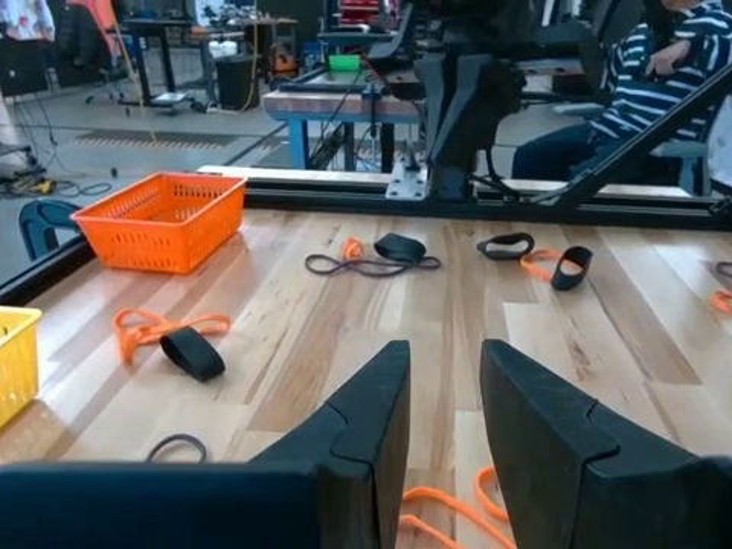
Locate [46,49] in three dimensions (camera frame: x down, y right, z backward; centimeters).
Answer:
(-209.8, -296.4, -483.9)

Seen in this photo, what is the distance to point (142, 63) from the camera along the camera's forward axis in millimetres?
5059

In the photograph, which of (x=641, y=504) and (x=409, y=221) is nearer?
(x=641, y=504)

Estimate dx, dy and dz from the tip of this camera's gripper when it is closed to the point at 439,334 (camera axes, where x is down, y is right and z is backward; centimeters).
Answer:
(2.8, 4.1, -28.3)

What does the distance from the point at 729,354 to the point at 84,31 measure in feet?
19.031

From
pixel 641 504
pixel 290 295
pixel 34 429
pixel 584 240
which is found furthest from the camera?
pixel 584 240

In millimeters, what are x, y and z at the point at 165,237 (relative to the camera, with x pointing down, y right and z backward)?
(-34, -182, -467)

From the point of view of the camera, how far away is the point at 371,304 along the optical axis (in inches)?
17.12

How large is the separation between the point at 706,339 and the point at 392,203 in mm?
374

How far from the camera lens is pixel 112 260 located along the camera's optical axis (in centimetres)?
49.7

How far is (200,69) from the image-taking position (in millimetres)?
5517

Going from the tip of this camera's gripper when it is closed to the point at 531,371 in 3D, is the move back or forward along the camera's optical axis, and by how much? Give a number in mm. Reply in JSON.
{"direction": "back", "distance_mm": 23}

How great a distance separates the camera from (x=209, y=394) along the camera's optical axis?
0.334 meters

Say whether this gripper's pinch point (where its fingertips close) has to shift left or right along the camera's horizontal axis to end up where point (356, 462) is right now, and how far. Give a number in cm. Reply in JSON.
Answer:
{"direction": "left", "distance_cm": 2.0}

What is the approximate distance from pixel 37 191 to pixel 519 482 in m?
4.078

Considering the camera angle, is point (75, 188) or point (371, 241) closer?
point (371, 241)

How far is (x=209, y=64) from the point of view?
536.6cm

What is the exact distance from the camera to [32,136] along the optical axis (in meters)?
4.376

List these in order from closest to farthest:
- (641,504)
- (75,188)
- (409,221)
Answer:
(641,504) < (409,221) < (75,188)

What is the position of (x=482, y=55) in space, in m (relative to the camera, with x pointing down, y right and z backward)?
(-0.150, 0.080, -0.333)

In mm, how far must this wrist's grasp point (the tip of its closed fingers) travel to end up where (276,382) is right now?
254

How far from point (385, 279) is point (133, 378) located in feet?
0.746

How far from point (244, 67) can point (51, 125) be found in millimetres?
1927

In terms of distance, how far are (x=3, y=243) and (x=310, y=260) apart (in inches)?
113.15

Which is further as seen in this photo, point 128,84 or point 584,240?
point 128,84

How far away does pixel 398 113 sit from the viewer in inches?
62.93

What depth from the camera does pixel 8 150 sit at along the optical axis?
12.711 feet
